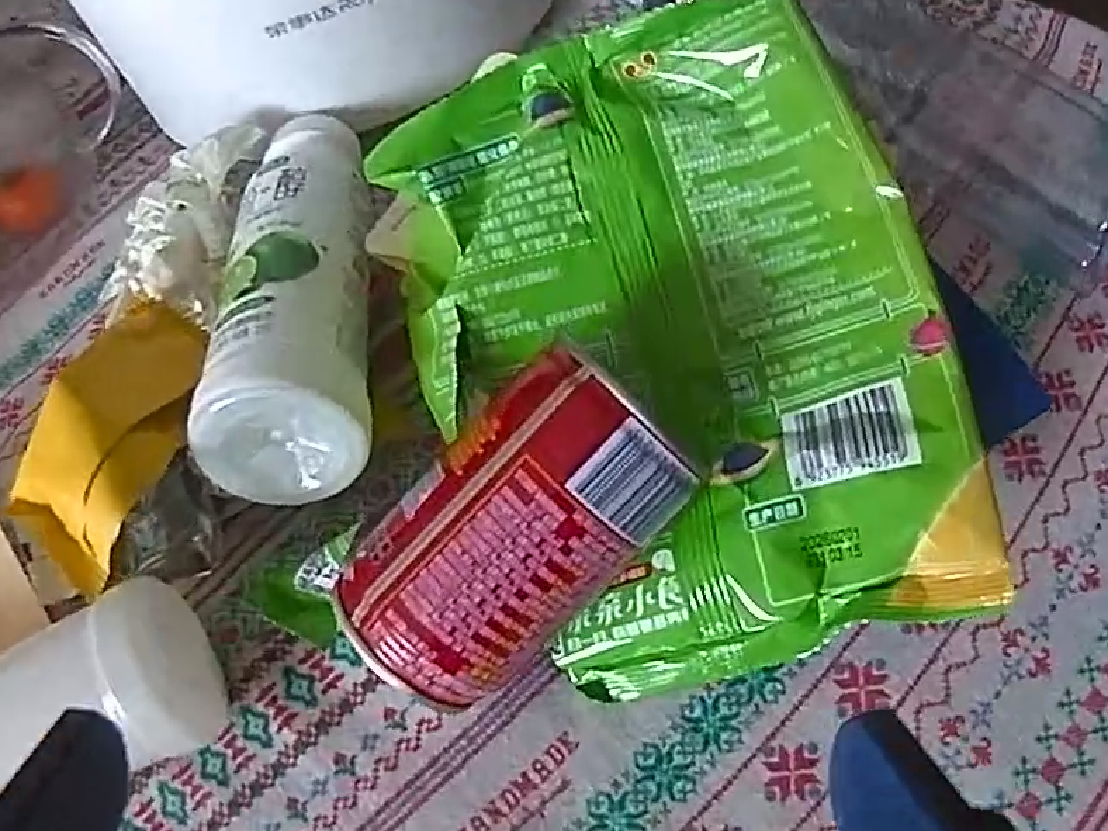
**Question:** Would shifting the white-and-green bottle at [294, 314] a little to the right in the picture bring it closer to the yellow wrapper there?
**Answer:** No

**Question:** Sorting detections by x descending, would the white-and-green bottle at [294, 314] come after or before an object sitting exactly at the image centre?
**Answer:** After

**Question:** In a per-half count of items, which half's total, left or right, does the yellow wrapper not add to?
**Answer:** Right

